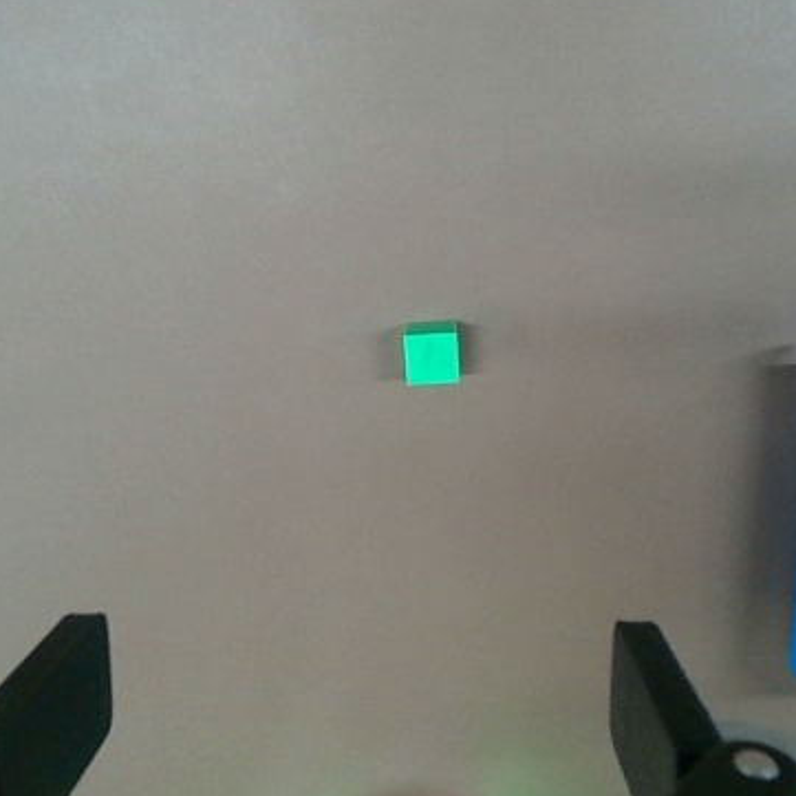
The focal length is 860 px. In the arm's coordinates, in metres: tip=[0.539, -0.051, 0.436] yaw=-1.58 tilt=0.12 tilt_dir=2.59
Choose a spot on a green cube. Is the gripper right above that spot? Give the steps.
Green cube: pixel (428, 342)
Spot straight below the gripper: (440, 329)
Gap right in the image ~ -0.008 m
Gap up in the image ~ -0.008 m
Image right, in the arm's axes = (cos(yaw), sin(yaw)) = (cos(-1.58), sin(-1.58)) = (-0.009, -1.000)
Image up, in the arm's axes = (-sin(yaw), cos(yaw)) = (1.000, -0.009)
Move = gap right * image right + gap up * image up = -0.008 * (-0.009, -1.000) + (-0.008) * (1.000, -0.009) = (-0.008, 0.008) m
Target = tip + move = (0.539, -0.051) + (-0.008, 0.008) = (0.531, -0.043) m
Length of the move = sqrt((-0.008)**2 + 0.008**2) = 0.011 m
Lined up (within 0.02 m)? 0.011 < 0.02, so yes
